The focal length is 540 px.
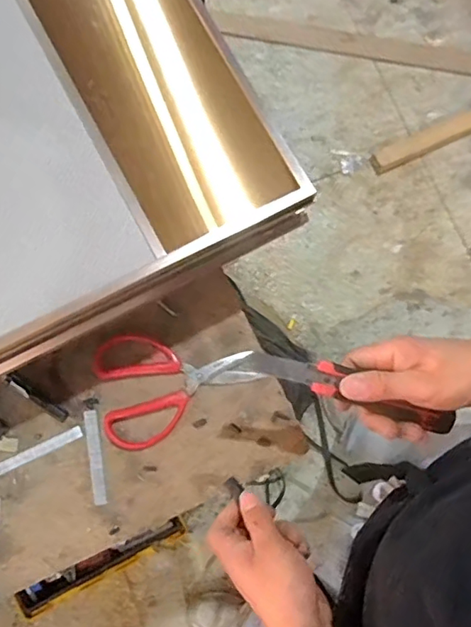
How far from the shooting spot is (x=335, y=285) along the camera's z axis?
5.272ft

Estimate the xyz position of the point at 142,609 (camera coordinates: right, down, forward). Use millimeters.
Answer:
(-242, 774, 1288)

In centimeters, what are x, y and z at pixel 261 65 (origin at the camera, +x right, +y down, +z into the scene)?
(7.6, -76.6, 184.4)

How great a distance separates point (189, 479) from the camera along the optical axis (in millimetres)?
570

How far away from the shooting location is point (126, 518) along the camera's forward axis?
0.551 m

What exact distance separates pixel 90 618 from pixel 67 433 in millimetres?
978

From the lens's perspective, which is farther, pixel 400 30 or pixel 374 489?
pixel 400 30

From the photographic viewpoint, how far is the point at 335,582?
55.0cm

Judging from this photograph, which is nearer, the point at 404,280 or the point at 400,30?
the point at 404,280

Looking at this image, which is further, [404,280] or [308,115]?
[308,115]

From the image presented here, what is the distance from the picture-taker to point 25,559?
0.534 meters

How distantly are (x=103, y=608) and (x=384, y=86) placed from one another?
177.9 centimetres

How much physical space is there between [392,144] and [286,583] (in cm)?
159.4

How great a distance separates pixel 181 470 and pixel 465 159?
156.1 cm

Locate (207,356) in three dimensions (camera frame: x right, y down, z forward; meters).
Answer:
(-0.032, 0.051, 0.604)

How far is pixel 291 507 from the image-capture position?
4.580ft

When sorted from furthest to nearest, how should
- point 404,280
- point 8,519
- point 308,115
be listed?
point 308,115, point 404,280, point 8,519

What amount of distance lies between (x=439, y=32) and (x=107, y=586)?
1994 mm

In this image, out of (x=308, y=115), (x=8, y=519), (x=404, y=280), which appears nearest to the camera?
(x=8, y=519)

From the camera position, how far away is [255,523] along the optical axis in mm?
478

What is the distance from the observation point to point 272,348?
1463 mm

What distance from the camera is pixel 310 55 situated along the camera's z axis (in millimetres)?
1878

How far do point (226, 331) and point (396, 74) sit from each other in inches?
61.77
